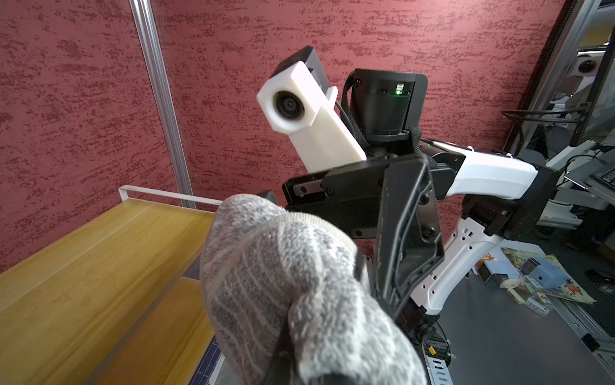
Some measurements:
<question>Please estimate how far the bookshelf located at (99,260) lies from the spot at pixel (141,277). Use cm. Just the number.</question>
<answer>7.2</answer>
<question>How far does the camera sit from the bookshelf located at (99,260)? Use cm. Just the number.</question>
<answer>28.0</answer>
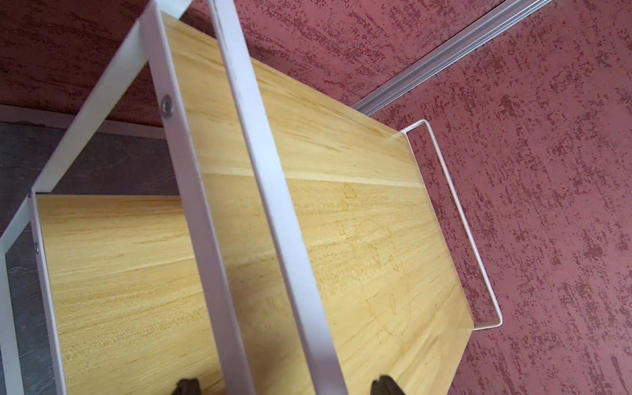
<question>Please estimate how far the side panel located at (278,234) lies from the spot at pixel (393,31). Use cm. Just the number.</question>
<answer>54.8</answer>
<question>How far does the camera sit from the side panel located at (278,234)? Use cm. Just the number.</question>
<answer>7.8</answer>
